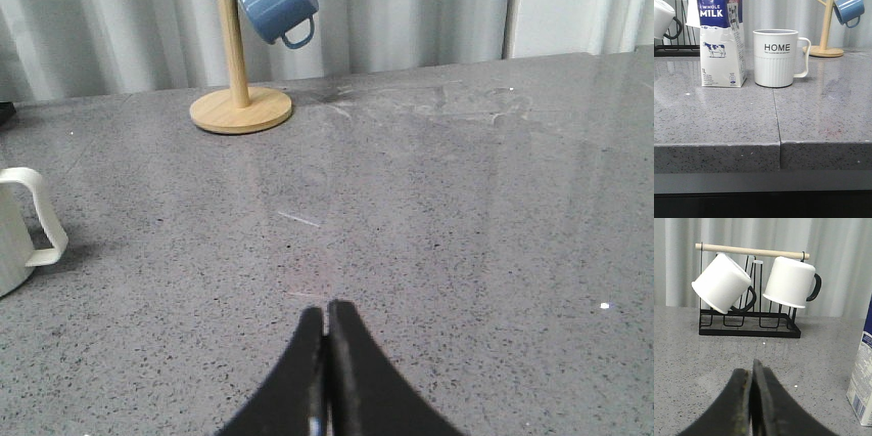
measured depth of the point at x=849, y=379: 18.9 inches.
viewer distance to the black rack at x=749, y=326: 25.7 inches.
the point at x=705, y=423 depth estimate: 2.7 inches.
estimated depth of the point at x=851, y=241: 28.8 inches.
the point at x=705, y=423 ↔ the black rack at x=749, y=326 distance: 23.0 inches.
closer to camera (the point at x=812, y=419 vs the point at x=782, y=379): The point at x=812, y=419.
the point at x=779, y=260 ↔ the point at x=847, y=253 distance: 11.3 inches.
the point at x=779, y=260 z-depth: 21.4 inches.
